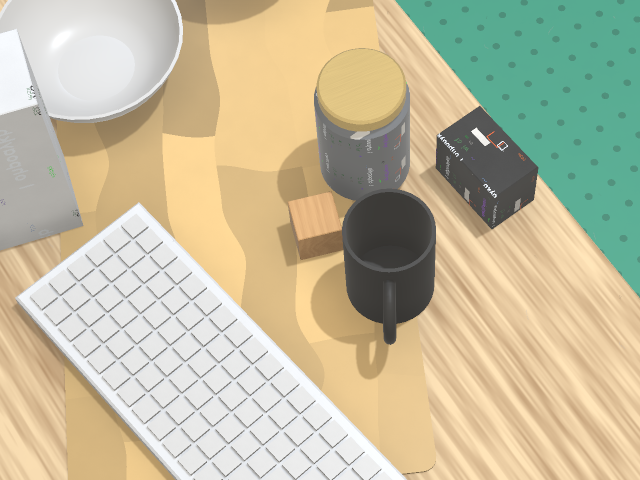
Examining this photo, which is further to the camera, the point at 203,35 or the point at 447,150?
the point at 203,35

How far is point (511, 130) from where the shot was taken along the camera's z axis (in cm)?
219.7

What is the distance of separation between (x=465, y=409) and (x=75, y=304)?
325 millimetres

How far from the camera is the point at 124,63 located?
4.807 feet

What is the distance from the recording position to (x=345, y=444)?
1.281 m

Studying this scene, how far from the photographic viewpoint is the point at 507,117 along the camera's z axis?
7.238 feet

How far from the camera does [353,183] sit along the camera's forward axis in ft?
4.474

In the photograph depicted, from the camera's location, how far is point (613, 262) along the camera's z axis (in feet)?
6.896

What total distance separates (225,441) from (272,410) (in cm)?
4.4

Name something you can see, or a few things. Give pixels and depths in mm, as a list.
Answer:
- bowl (96, 52): 1472 mm
- block (316, 225): 1345 mm

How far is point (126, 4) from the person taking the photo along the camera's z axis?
1.475 metres

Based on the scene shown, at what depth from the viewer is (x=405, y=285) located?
1.283 m

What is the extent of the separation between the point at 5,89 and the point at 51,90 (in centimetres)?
22.4

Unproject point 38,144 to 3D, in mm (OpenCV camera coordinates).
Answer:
(-215, -73, 1271)

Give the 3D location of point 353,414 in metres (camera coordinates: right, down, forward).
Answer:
(0.026, 0.137, 1.309)

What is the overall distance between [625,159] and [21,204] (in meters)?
1.050

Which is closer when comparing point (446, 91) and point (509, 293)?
point (509, 293)

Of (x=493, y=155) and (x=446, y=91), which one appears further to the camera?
(x=446, y=91)
